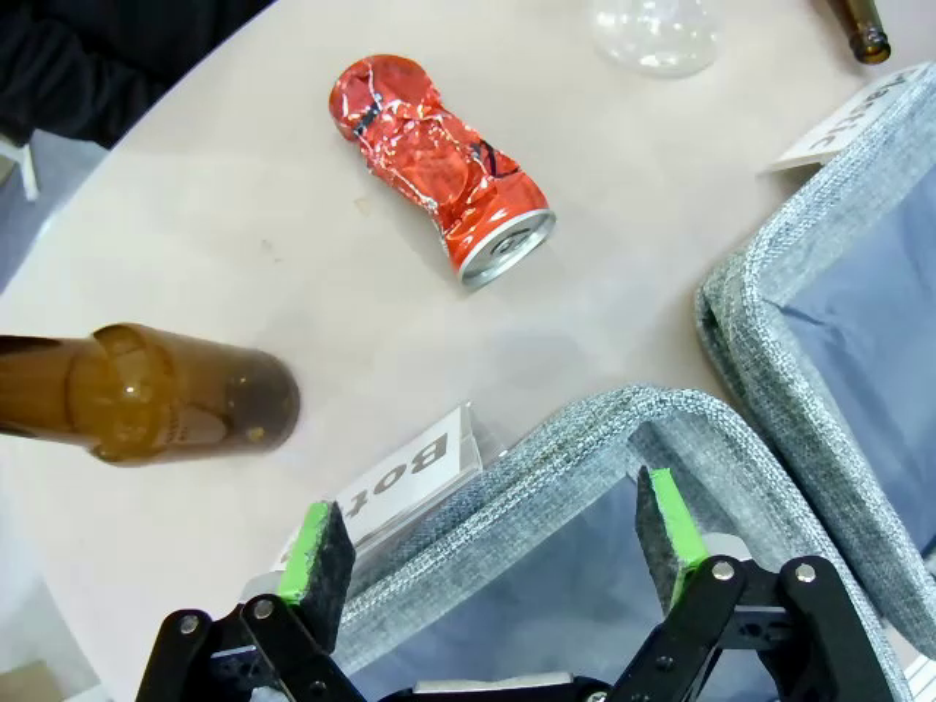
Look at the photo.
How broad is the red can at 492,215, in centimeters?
4.4 cm
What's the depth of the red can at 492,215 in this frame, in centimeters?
20.9 cm
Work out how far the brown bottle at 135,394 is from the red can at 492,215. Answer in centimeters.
15.0 cm
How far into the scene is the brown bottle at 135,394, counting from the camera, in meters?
0.152 m
